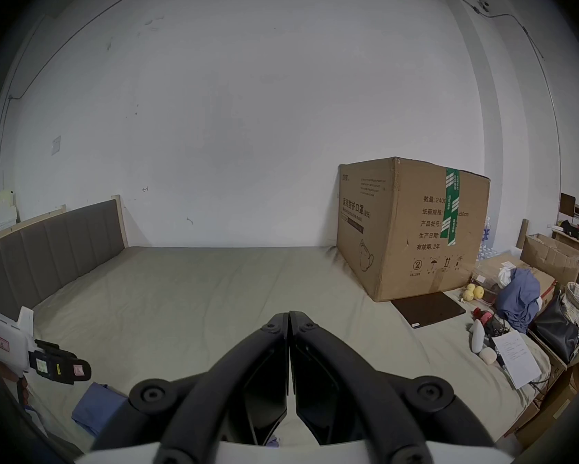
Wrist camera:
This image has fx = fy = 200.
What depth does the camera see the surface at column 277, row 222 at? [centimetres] 115.8 centimetres.
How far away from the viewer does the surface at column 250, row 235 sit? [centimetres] 117.1 centimetres.
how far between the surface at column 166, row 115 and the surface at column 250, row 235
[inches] 37.6 inches.
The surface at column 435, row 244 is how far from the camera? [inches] 22.5 inches.
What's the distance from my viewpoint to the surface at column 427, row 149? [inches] 41.6 inches.
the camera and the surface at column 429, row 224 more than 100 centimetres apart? No.
